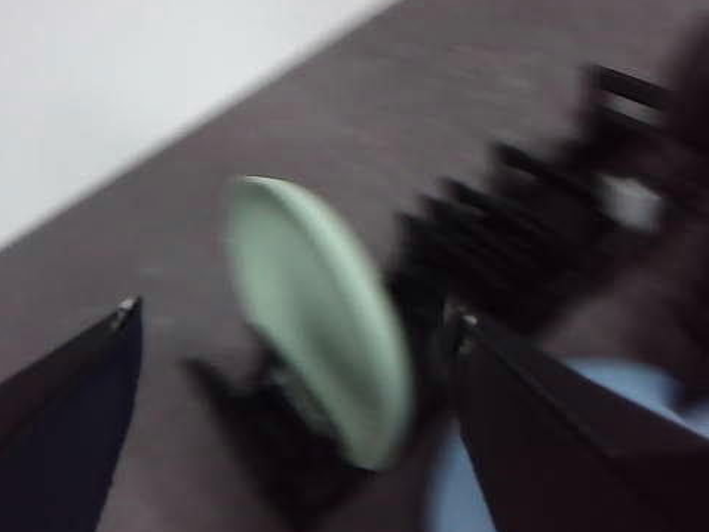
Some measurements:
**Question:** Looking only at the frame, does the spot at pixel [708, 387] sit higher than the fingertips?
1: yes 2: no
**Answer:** 2

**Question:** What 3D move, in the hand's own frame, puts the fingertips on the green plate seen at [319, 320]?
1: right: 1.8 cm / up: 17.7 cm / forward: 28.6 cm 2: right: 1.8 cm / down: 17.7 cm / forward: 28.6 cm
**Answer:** 2

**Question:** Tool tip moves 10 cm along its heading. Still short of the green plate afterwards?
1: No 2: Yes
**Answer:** 2

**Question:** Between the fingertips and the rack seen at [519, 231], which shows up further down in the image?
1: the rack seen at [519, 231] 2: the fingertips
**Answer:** 2

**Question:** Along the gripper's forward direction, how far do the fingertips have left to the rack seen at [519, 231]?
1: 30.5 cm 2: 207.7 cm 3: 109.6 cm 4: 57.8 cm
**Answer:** 1

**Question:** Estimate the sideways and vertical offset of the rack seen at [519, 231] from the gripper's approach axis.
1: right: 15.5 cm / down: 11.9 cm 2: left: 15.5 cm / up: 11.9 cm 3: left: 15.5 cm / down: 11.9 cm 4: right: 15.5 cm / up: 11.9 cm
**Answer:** 1

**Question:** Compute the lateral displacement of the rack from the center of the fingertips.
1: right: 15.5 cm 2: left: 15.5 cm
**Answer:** 1

